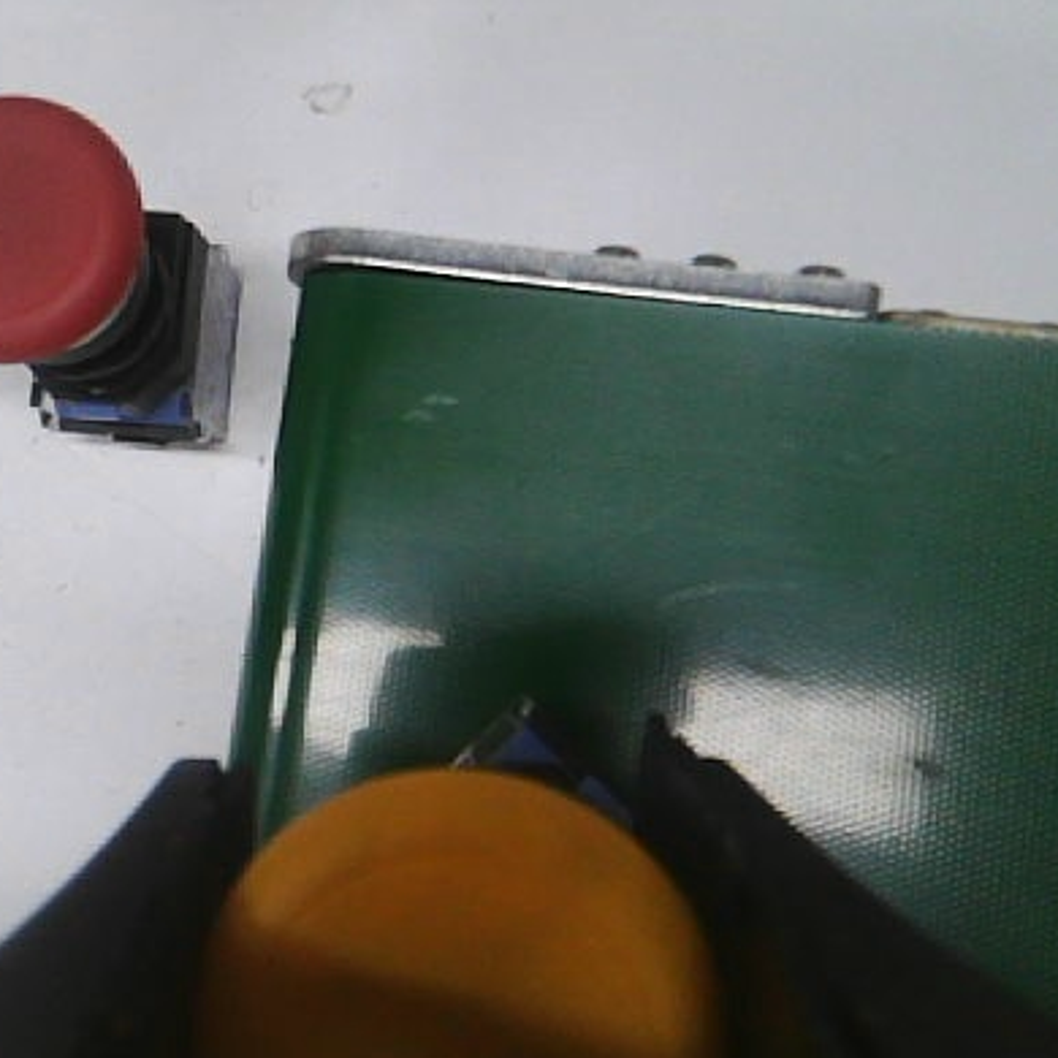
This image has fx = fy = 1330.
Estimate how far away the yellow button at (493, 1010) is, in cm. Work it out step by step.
Physical size: about 3.9 cm
Edge pixels: (199, 1010), (720, 1010)
Apparent size = 720 - 199 = 521 px
Depth = focal length * physical size / apparent size = 1330 * 3.9 / 521 = 10.0 cm
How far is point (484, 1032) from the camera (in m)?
0.09
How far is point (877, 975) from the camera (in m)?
0.09
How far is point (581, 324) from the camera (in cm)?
18.0
